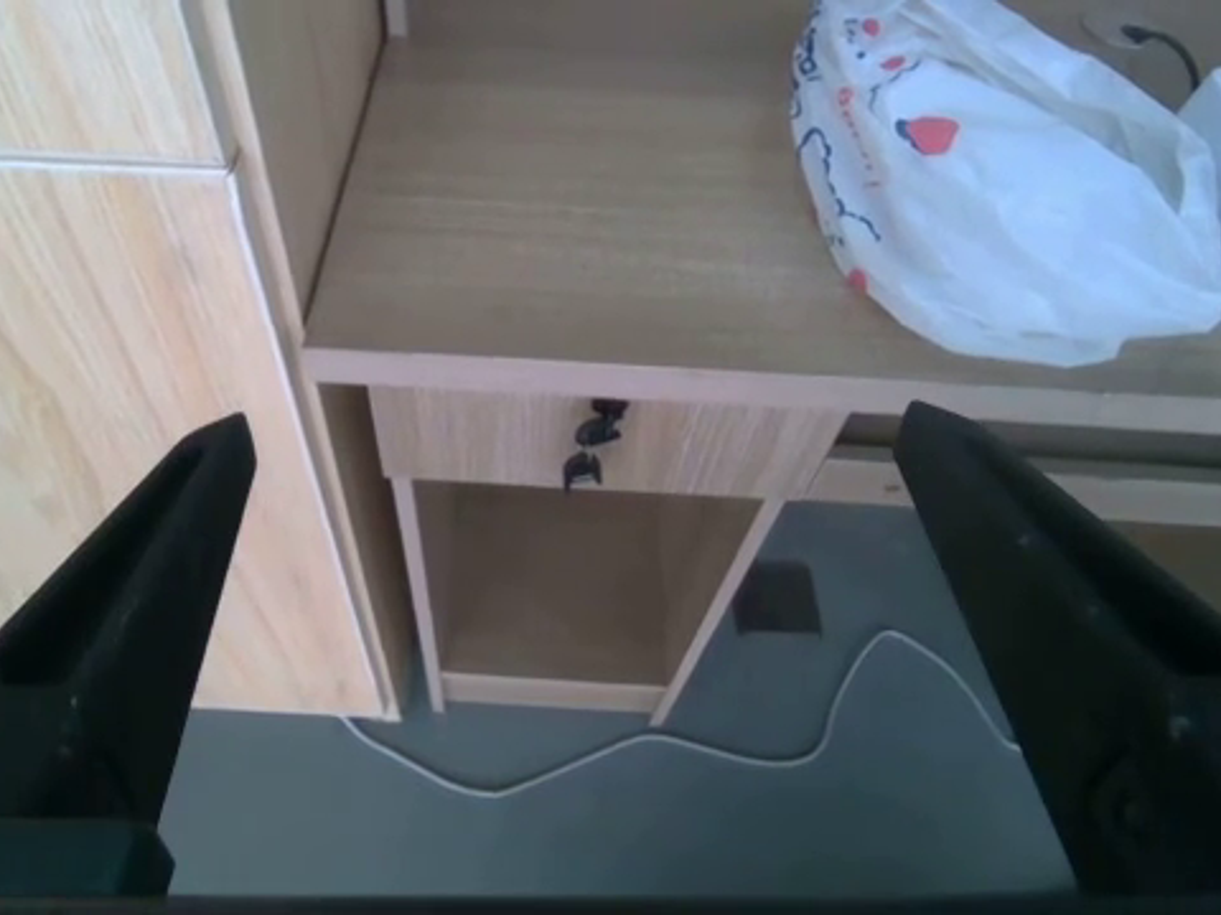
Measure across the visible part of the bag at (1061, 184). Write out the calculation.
Physical size ~ 24.5 cm
Edges: (807, 184), (1217, 184)
Apparent size = 1217 - 807 = 410 px
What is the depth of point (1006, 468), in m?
0.109
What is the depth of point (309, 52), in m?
0.455
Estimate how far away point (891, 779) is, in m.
1.034
